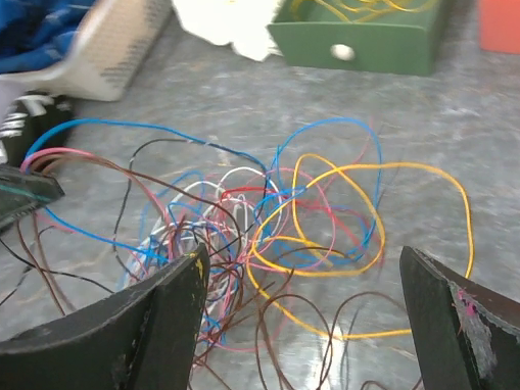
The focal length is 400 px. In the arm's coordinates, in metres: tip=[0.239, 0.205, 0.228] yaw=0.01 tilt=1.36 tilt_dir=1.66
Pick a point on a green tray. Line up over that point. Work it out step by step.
Green tray: pixel (398, 42)
Where the gripper would land: (399, 340)
Gap right in the image ≈ 0.040 m
Gap up in the image ≈ 0.272 m
Image right, in the arm's axes = (cos(yaw), sin(yaw)) = (cos(0.01), sin(0.01)) = (1.000, 0.010)
Image up, in the arm's axes = (-sin(yaw), cos(yaw)) = (-0.010, 1.000)
Move = gap right × image right + gap up × image up = 0.040 × (1.000, 0.010) + 0.272 × (-0.010, 1.000) = (0.037, 0.272) m
Target = tip + move = (0.239, 0.205) + (0.037, 0.272) = (0.276, 0.477) m
Distance to move = √(0.037² + 0.272²) = 0.275 m
Lined up to begin with (within 0.02 m)? 0.275 ≥ 0.02, so no
